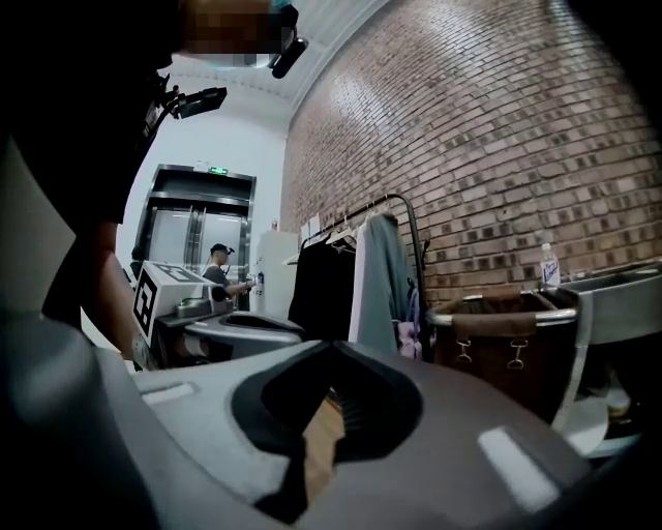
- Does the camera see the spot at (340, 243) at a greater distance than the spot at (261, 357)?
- Yep
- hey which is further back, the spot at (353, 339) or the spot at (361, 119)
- The spot at (361, 119)
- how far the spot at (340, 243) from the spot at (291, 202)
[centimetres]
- 196.1 centimeters
